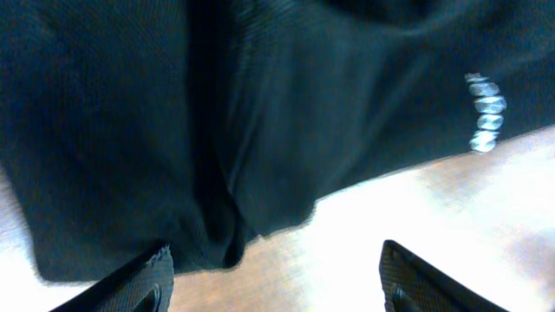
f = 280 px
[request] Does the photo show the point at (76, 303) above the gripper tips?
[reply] no
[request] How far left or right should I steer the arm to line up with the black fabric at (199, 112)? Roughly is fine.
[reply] 3cm to the left
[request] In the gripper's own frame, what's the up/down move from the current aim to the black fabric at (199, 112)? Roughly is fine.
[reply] 4cm up
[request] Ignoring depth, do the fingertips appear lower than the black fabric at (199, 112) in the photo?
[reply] yes
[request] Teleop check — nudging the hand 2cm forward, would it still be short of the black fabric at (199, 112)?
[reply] yes
